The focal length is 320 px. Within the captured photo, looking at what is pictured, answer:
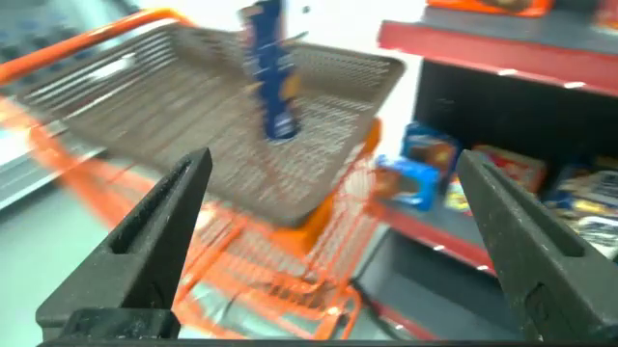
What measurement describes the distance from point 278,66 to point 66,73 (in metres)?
0.402

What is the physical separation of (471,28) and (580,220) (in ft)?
1.297

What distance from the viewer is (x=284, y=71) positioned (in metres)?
0.395

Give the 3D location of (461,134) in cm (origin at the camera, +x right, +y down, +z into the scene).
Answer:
(38.2, -10.9, 78.9)

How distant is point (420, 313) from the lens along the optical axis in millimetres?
1007

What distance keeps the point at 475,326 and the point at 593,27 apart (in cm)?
93.7

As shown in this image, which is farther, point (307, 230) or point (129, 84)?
point (129, 84)

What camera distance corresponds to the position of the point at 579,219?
0.555 m

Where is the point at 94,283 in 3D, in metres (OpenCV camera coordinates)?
(-0.048, 0.024, 0.070)

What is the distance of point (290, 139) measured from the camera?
49.0cm

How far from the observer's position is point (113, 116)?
1.809 feet

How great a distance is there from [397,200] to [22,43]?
4.834ft

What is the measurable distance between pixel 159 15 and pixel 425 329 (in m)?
1.118

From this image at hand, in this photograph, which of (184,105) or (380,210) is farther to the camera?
(380,210)

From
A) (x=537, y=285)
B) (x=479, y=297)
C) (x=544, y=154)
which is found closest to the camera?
(x=537, y=285)

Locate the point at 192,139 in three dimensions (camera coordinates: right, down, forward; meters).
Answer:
(-0.184, -0.062, 0.503)

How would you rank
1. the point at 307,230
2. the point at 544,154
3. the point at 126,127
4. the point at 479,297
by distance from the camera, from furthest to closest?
1. the point at 479,297
2. the point at 544,154
3. the point at 126,127
4. the point at 307,230

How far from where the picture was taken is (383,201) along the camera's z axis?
0.734 metres

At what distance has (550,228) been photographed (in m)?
0.087

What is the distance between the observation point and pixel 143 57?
62.7 cm

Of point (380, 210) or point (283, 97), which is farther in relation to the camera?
point (380, 210)

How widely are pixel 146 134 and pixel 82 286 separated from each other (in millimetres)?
507

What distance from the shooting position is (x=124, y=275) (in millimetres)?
73
